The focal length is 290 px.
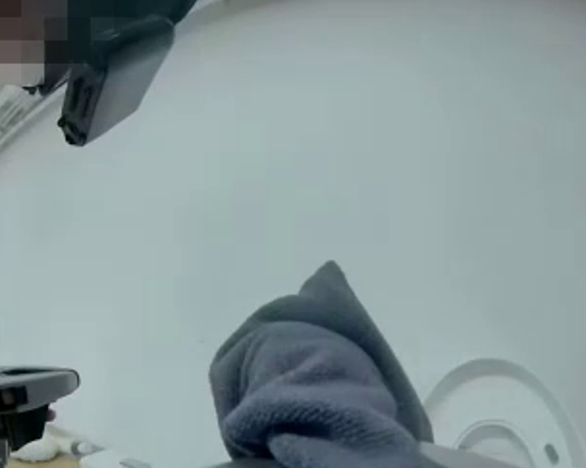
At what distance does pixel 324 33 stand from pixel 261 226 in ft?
2.61

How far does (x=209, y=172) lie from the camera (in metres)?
0.98

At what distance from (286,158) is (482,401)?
801 millimetres

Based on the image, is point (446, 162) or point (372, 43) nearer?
point (446, 162)

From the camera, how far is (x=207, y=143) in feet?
3.38

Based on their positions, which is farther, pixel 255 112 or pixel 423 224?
pixel 255 112

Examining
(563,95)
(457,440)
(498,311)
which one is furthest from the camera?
(563,95)

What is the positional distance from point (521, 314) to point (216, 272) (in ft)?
2.62

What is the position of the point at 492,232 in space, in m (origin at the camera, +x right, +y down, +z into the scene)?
(0.471, -0.024, 0.597)

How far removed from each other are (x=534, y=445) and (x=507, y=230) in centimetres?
49.3

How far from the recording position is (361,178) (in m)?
0.77

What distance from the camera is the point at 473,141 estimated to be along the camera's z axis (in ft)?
2.28

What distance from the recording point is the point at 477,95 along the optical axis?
741 millimetres

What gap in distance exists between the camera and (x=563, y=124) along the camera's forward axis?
616 millimetres

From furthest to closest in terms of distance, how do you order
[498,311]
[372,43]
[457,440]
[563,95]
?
[372,43] → [563,95] → [498,311] → [457,440]

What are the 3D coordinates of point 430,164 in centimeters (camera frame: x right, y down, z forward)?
(35.0, -19.5, 71.4)

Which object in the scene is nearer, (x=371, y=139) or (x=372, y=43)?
(x=371, y=139)

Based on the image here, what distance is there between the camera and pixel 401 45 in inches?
35.57

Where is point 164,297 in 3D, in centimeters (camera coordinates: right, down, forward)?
(-39.7, 17.9, 87.5)

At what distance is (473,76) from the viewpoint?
0.77m

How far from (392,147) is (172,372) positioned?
0.89m

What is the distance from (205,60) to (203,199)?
28.43 inches

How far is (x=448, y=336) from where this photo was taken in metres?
0.55
